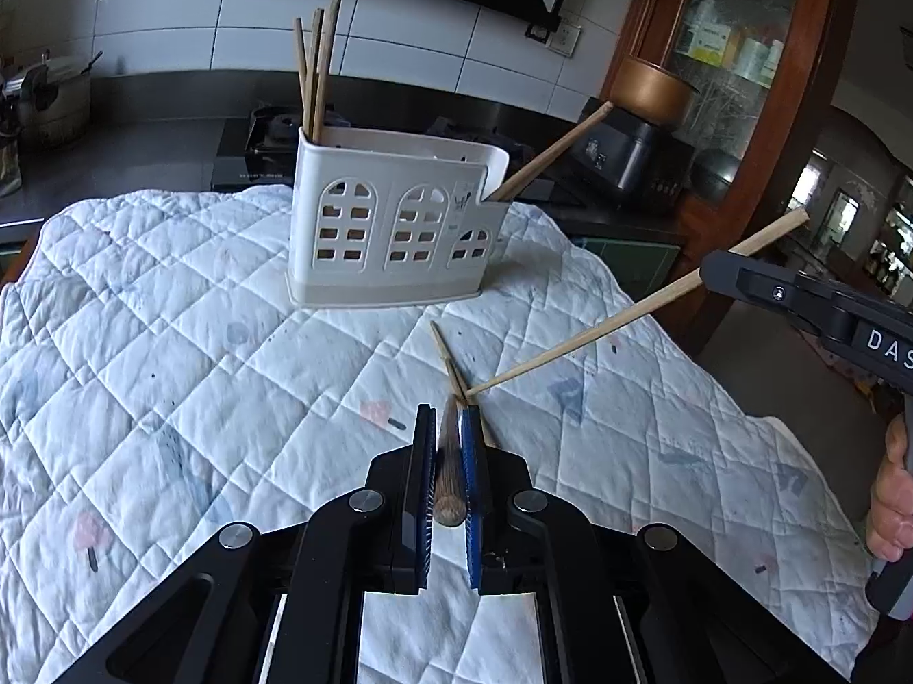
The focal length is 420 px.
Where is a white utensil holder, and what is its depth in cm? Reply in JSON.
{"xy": [394, 221], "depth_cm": 33.0}
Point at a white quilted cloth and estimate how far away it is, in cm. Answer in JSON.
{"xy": [157, 398], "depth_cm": 23.3}
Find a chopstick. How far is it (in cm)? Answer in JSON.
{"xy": [793, 218], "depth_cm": 12.9}
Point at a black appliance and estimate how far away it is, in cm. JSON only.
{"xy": [629, 157], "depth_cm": 89.6}
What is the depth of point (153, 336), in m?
0.271
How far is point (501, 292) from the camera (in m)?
0.454
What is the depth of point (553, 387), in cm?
35.2
